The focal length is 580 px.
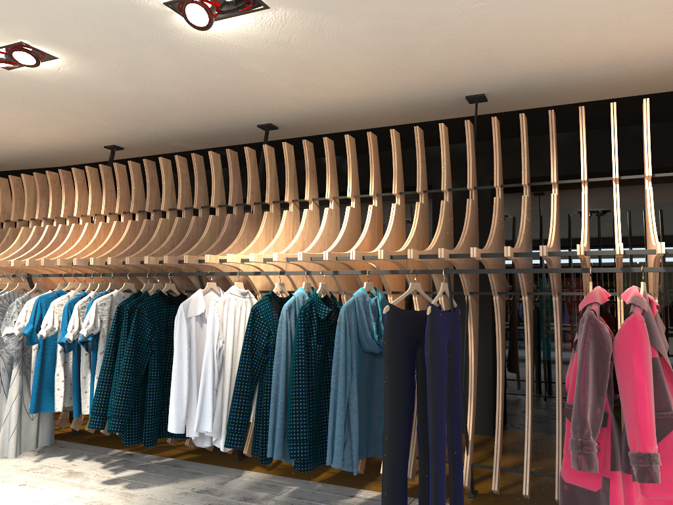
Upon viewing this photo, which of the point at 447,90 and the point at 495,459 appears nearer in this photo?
the point at 495,459

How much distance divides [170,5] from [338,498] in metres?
3.07

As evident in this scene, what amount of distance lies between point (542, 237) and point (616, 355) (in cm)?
336

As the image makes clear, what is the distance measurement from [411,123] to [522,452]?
3.07m

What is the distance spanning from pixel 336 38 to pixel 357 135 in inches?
95.1

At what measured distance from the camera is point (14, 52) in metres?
3.66

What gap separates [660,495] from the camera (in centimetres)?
272

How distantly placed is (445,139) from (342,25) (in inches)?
49.4

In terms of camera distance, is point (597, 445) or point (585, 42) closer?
point (597, 445)

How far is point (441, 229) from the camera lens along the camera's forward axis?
397 cm

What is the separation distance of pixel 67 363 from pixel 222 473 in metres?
1.49

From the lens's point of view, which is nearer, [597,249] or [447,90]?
[447,90]

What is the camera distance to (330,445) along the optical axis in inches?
130

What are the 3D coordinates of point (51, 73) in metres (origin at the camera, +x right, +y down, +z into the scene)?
(-1.96, -1.17, 4.02)

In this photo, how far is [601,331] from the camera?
9.10 ft

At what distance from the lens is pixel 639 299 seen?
2.82 m

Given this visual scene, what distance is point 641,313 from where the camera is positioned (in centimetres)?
282

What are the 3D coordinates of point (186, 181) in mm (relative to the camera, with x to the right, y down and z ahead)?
(-1344, -543, 5216)

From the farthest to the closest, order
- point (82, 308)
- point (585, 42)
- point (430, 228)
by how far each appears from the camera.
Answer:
point (430, 228) > point (82, 308) > point (585, 42)

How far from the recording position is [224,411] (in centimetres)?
385

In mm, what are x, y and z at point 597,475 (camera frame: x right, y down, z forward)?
(1259, 1124, 2809)

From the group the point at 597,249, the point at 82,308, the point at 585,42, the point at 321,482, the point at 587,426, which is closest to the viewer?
the point at 587,426

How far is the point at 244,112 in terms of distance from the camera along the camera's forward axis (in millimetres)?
4783
